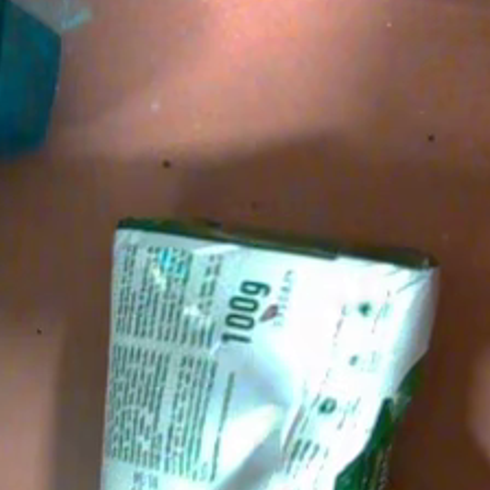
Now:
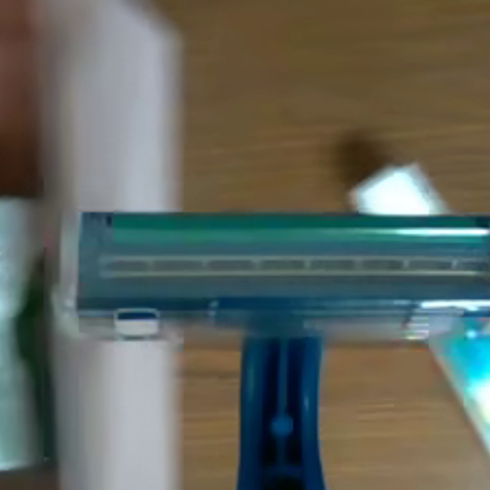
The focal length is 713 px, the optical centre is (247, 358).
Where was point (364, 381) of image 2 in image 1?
out of view
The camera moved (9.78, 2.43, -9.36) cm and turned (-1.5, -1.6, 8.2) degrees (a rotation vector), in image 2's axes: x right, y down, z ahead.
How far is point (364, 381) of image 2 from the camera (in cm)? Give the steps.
In image 1: out of view, so can't triangulate
Depth ≈ 23.2 cm
